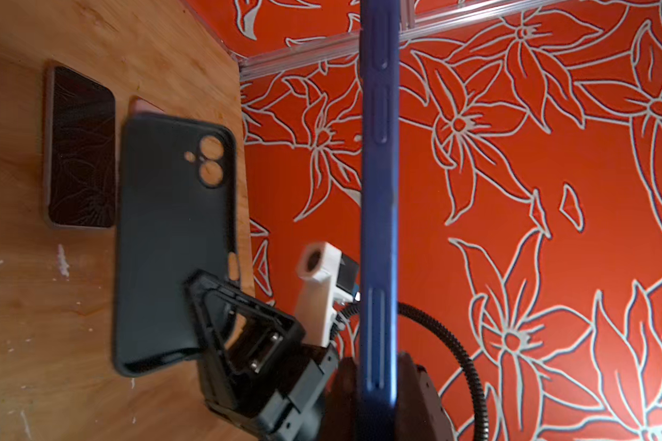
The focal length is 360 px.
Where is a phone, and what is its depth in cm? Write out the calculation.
Position in the image: (80, 160)
Opposite edges: (80, 74), (80, 227)
Apparent size = 227 − 74 = 153 px
Actual size ≈ 14.7 cm
Depth = focal length × actual size ÷ apparent size = 360 × 14.7 ÷ 153 = 34.6 cm
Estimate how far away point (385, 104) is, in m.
0.07
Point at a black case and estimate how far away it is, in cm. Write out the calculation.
Position in the image: (176, 216)
Opposite edges: (117, 243), (236, 248)
Apparent size = √((236 − 117)² + (248 − 243)²) = 119 px
Actual size ≈ 7.5 cm
Depth = focal length × actual size ÷ apparent size = 360 × 7.5 ÷ 119 = 22.7 cm
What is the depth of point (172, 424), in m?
0.41
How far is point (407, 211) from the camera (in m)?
0.75
